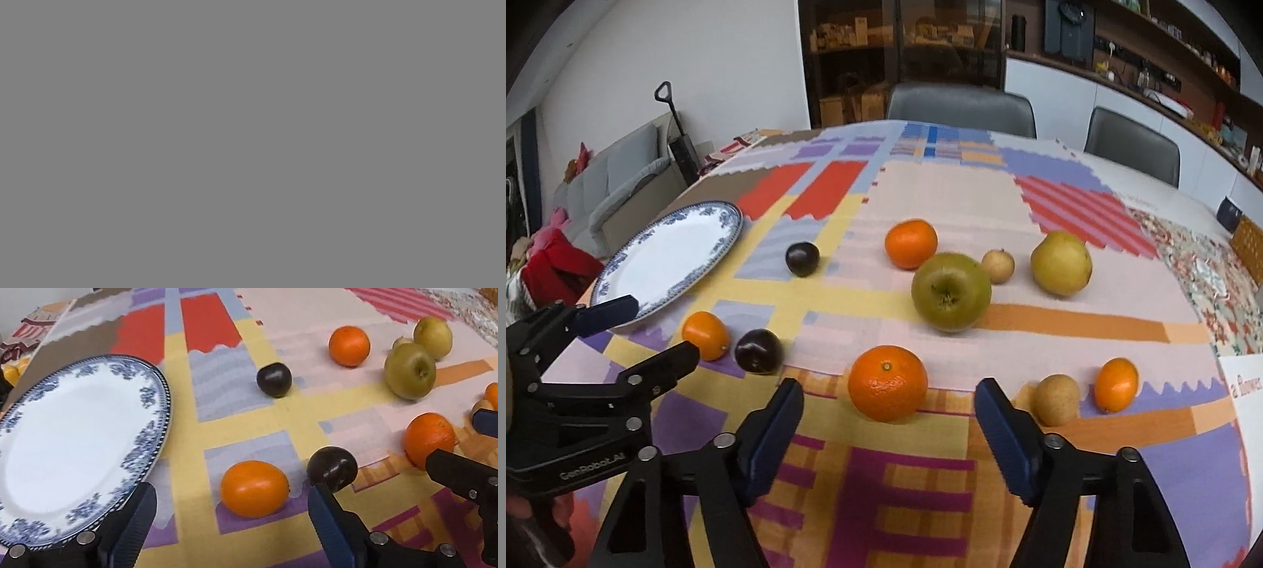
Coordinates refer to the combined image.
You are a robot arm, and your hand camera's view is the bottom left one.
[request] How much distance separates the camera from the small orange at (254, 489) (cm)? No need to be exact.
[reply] 13 centimetres
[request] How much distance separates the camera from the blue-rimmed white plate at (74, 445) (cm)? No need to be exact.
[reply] 19 centimetres
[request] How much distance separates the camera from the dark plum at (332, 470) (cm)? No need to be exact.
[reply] 13 centimetres
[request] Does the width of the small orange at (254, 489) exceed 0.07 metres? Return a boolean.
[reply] false
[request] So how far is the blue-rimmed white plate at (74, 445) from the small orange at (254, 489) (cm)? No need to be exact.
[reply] 15 centimetres
